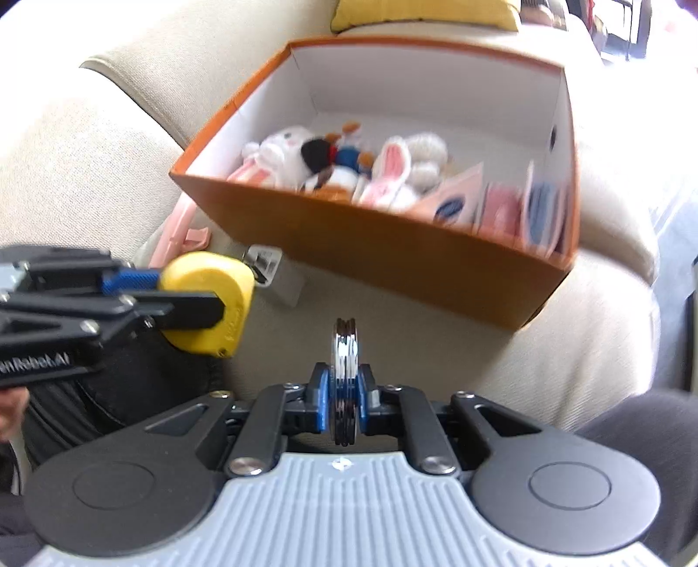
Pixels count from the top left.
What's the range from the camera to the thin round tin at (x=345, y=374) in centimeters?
12.1 cm
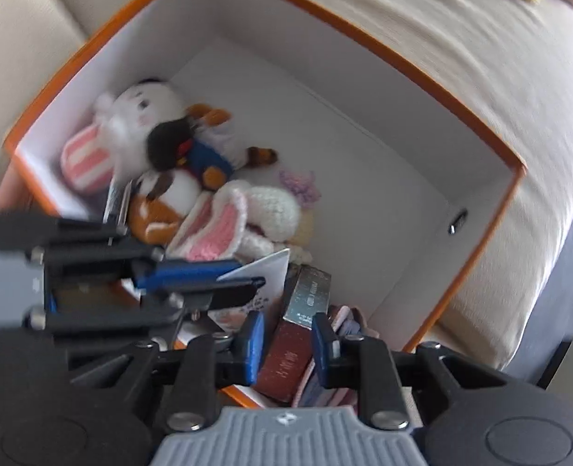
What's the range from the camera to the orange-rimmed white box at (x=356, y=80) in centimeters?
23.8 cm
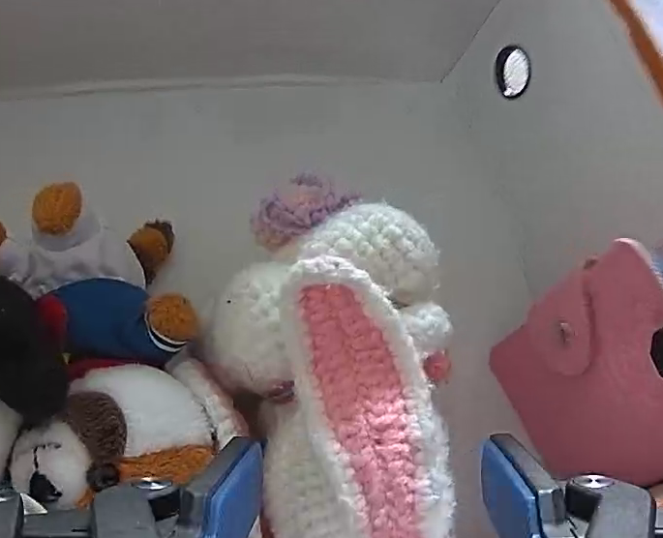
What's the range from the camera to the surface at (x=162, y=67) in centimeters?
26.0 cm
